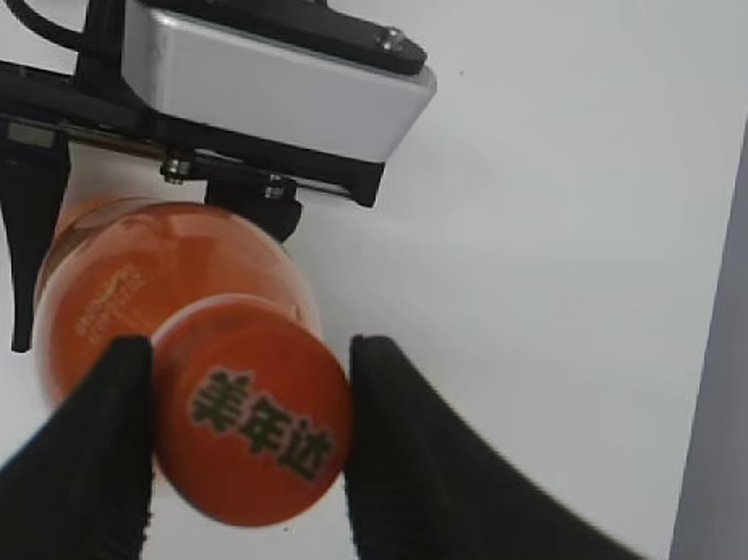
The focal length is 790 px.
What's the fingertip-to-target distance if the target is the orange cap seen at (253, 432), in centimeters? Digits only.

1.3

